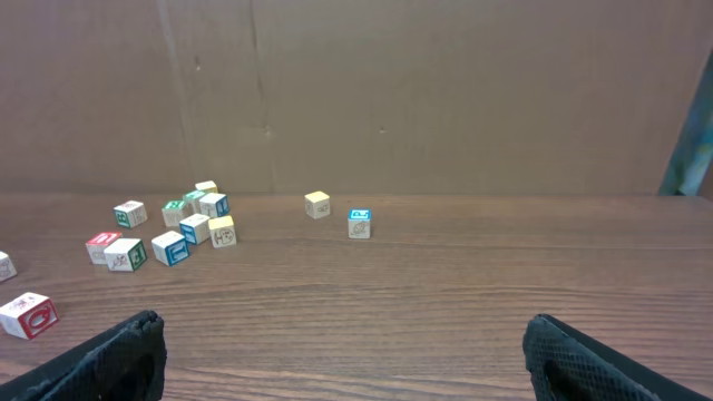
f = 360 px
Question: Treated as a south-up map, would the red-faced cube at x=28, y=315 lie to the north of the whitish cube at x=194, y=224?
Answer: Yes.

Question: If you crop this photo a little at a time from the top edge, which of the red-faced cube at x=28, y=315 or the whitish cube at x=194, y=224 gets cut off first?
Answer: The whitish cube.

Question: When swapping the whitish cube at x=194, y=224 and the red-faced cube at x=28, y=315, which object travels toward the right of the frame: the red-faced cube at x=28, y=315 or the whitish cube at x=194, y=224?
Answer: The red-faced cube.

